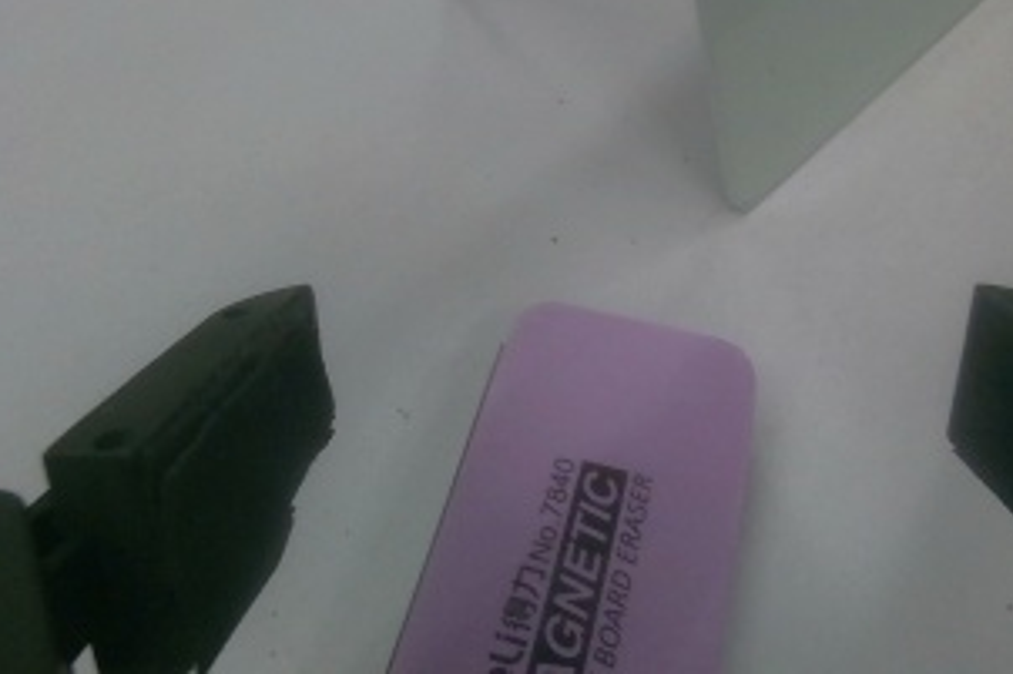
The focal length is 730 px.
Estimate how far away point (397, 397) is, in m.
0.17
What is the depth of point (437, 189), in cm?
20.3
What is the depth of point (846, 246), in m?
0.19
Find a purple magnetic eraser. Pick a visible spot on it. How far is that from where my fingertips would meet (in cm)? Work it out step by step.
Where the fingertips would meet: pixel (629, 313), depth ≈ 11.2 cm
Purple magnetic eraser: pixel (575, 581), depth ≈ 12.0 cm
Ahead = object depth - fingertip depth = 12.0 - 11.2 = 0.8 cm
Right of the fingertips ≈ -0.8 cm
Down from the fingertips ≈ 4.5 cm
Total distance = √(ahead² + right² + down²) = √(0.8² + (-0.8)² + 4.5²) = 4.6 cm
